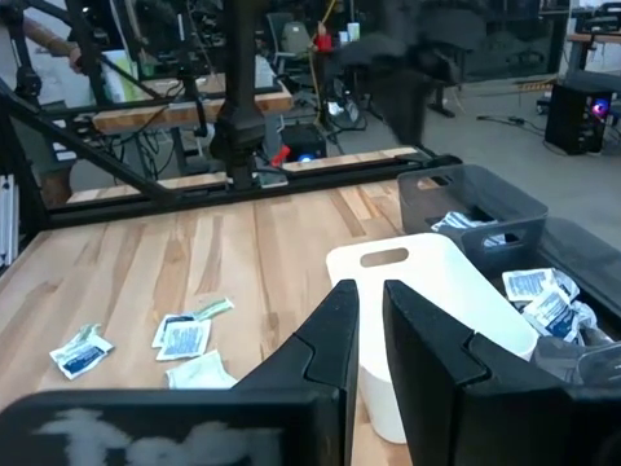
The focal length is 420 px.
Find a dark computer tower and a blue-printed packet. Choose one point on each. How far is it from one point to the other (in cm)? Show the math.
Dark computer tower: at (578, 108), depth ≈ 296.4 cm
Blue-printed packet: at (80, 355), depth ≈ 44.4 cm
Difference in the image plane ≈ 222.4 cm
Depth difference = 296.4 - 44.4 = 252.0 cm
Total distance = sqrt(difference in the image plane^2 + depth difference^2) = sqrt(222.4^2 + 252.0^2) = 336.1 cm
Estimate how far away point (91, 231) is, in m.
0.718
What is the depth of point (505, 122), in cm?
400.0
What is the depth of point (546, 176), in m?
2.789
